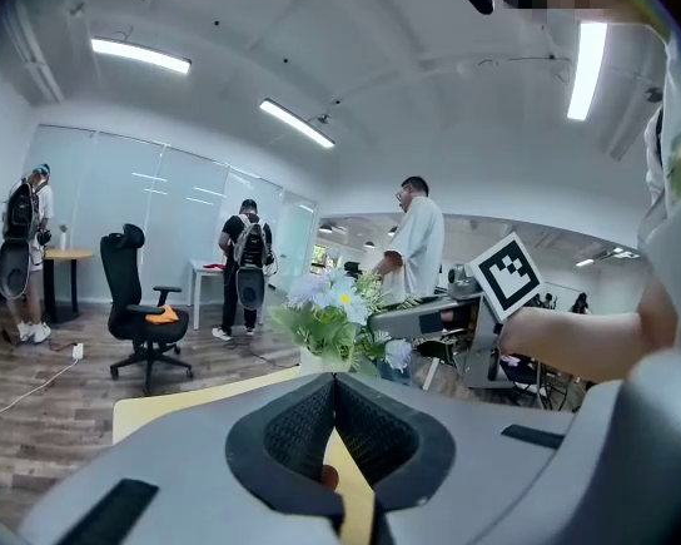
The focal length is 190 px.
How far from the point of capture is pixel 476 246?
3.33 m

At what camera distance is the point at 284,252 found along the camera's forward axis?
4.18m

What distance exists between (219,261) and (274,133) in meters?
2.86

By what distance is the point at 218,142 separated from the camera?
2637 millimetres

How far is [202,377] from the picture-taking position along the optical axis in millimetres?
1264

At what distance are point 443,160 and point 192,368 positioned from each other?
4598mm

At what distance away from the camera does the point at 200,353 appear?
1.58 meters

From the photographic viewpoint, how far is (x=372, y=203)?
3891 millimetres

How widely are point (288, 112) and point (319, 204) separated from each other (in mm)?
2593

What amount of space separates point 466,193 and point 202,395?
377.0 centimetres

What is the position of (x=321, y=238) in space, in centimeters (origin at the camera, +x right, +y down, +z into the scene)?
(-51.7, -91.2, 501.1)

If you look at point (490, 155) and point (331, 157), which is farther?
point (331, 157)

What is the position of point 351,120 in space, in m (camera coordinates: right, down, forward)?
(0.233, -2.990, 3.187)

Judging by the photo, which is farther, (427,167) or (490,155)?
(427,167)

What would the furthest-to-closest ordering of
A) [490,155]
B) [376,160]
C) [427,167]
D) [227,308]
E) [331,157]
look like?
[331,157] → [376,160] → [427,167] → [490,155] → [227,308]

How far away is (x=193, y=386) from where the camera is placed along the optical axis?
1.13m

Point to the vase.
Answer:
(317, 360)

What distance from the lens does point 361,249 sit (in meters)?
4.89
